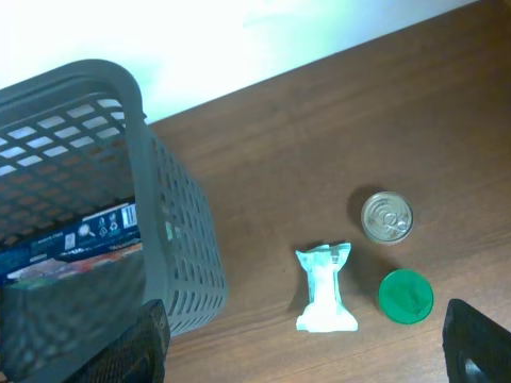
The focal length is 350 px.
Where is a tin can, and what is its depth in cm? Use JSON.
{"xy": [388, 212], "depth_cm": 50.4}
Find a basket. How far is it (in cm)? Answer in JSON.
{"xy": [70, 155], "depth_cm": 44.4}
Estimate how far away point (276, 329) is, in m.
0.50
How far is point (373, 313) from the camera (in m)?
0.49
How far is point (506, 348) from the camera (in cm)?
6.7
